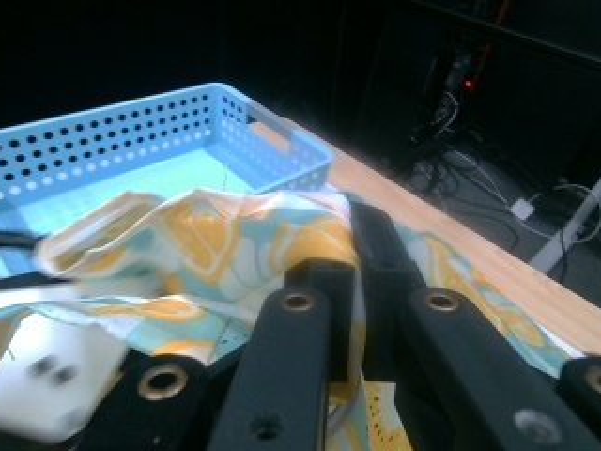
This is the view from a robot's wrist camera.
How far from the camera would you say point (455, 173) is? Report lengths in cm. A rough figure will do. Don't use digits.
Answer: One hundred eighty-three centimetres.
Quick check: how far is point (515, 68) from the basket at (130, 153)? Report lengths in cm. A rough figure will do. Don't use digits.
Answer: One hundred seventy-four centimetres.
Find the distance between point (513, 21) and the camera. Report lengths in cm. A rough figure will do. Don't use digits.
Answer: One hundred seventy-one centimetres.
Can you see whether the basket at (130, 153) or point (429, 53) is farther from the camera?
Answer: Point (429, 53).
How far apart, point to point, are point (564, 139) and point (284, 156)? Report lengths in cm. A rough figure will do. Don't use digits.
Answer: One hundred forty-nine centimetres.
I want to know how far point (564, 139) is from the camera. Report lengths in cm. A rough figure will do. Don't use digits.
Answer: One hundred fifty-one centimetres.
